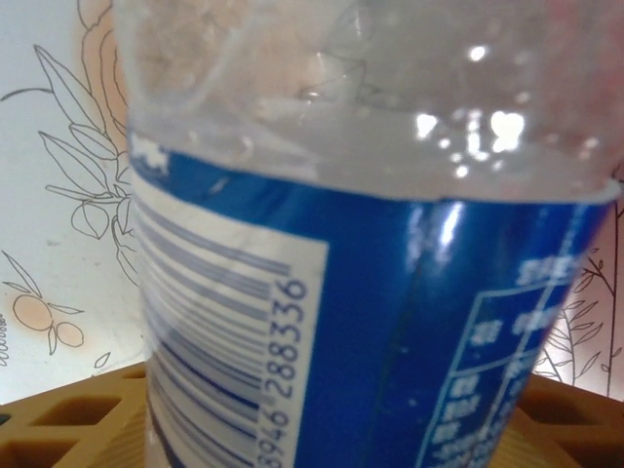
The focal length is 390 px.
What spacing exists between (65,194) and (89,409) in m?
0.048

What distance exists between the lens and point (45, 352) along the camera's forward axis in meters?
0.109

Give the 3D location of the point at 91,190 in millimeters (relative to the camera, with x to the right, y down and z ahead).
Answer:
(-51, -10, 88)

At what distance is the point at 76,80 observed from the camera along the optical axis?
0.079 metres

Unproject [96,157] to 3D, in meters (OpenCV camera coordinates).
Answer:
(-0.048, -0.017, 0.085)

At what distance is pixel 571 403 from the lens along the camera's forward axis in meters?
0.067

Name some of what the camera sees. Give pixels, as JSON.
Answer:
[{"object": "blue-labelled bottle", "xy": [390, 322]}]

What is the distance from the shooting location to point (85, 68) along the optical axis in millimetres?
78

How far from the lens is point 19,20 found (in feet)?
0.245

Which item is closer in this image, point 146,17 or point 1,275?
point 146,17

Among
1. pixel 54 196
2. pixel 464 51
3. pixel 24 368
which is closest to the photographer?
pixel 464 51

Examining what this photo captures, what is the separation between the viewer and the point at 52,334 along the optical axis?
106mm

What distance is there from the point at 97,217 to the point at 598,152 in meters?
0.112

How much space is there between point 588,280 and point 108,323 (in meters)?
0.123

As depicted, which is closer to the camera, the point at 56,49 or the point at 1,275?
the point at 56,49

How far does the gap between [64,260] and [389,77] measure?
89 mm

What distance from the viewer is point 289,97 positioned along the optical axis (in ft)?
0.234

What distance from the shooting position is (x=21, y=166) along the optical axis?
87mm
